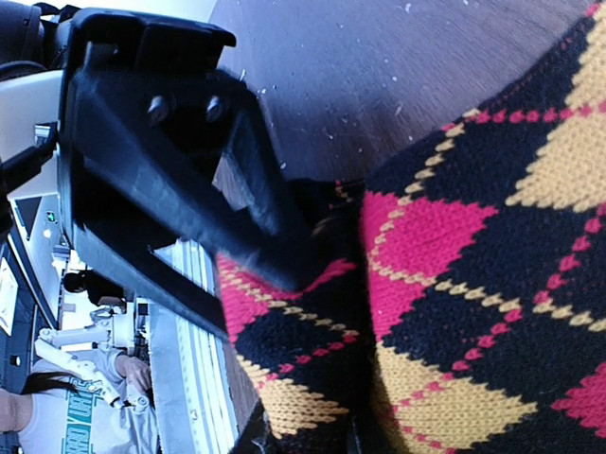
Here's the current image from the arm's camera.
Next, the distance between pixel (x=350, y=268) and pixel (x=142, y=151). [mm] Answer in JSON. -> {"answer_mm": 60}
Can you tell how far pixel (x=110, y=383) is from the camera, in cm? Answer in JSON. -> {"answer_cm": 79}
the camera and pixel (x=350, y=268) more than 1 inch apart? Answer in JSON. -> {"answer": true}
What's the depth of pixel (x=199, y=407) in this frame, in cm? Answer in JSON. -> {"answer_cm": 24}
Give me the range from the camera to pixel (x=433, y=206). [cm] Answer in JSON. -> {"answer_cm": 6}
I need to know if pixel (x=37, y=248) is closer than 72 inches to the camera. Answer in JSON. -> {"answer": false}
